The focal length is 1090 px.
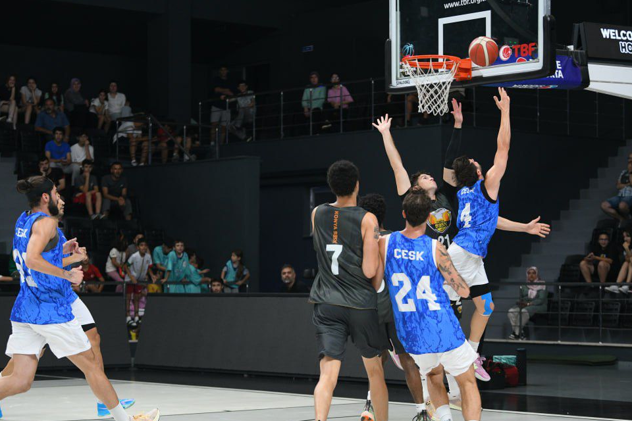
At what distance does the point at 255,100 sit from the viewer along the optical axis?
1067 inches

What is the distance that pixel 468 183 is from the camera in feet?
31.8

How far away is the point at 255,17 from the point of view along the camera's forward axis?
2837 centimetres

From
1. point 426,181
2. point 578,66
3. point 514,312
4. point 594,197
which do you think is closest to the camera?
point 426,181

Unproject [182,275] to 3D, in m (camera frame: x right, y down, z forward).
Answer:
(-2.55, 1.25, 20.92)

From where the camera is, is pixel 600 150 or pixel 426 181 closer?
pixel 426 181

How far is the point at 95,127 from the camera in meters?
26.0

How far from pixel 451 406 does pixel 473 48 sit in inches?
145

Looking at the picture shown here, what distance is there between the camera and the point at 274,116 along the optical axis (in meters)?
24.4

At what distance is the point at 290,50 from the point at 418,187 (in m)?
20.5

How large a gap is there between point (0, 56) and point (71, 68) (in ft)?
6.57

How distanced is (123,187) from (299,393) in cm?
1091

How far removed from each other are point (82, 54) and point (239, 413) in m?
21.8

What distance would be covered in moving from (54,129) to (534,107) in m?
10.2

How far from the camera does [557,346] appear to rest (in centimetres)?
1841

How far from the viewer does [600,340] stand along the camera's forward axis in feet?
59.0

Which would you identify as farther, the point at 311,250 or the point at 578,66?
the point at 311,250

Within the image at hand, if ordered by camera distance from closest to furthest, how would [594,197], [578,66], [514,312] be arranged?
1. [578,66]
2. [514,312]
3. [594,197]

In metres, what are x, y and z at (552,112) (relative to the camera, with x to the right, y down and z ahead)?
(5.35, -2.23, 24.62)

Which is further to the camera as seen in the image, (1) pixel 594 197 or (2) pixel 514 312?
(1) pixel 594 197

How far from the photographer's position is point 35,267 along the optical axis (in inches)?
318

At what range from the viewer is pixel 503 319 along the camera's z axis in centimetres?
1948

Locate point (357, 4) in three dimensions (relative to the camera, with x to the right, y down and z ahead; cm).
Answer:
(103, -513, 2719)
